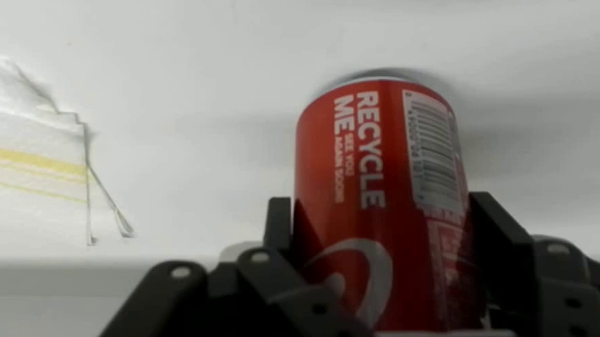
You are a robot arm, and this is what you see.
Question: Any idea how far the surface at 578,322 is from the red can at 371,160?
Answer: 7 cm

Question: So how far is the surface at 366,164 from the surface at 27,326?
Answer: 40 cm

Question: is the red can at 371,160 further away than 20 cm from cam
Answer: no

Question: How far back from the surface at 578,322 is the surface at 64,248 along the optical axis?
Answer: 25 cm

